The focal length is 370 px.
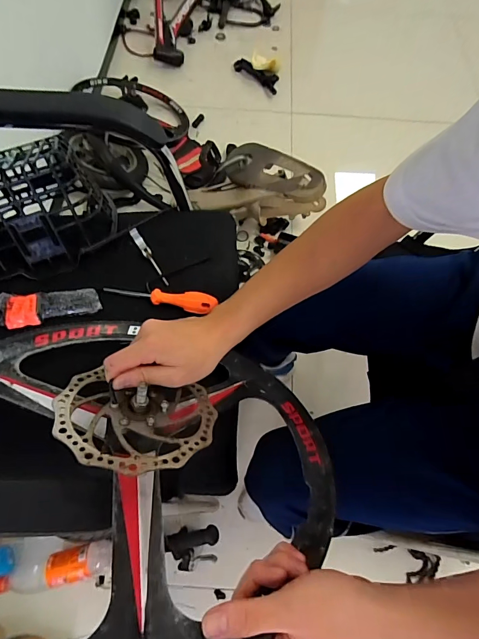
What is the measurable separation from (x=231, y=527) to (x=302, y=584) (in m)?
0.669

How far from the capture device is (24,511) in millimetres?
304

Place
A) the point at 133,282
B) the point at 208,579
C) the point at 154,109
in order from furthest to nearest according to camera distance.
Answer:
1. the point at 154,109
2. the point at 208,579
3. the point at 133,282

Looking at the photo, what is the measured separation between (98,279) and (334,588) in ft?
1.871

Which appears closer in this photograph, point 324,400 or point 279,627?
point 279,627

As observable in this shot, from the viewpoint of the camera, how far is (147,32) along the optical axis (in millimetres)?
1634

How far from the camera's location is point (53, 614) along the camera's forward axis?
804mm

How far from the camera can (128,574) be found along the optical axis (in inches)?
10.55

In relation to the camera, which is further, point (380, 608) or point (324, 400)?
point (324, 400)

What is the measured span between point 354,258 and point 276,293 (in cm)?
9.2

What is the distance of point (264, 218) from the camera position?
3.715 feet

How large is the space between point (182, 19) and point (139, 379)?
182.4 centimetres

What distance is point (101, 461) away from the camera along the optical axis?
0.302 m

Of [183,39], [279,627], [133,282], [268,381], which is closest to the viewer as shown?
[279,627]

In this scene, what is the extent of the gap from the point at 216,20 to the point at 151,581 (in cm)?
206.7

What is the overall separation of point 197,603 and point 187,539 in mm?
141

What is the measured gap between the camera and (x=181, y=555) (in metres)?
0.786

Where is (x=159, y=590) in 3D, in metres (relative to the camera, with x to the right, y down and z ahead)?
(-0.057, 0.194, 0.263)

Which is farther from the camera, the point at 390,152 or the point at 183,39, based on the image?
the point at 390,152

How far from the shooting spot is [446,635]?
24.8cm

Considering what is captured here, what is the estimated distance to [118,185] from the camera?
1193mm

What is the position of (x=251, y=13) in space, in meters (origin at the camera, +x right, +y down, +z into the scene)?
(0.053, -1.391, 1.673)

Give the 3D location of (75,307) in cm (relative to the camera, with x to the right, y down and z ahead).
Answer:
(-26.0, -1.9, 58.5)
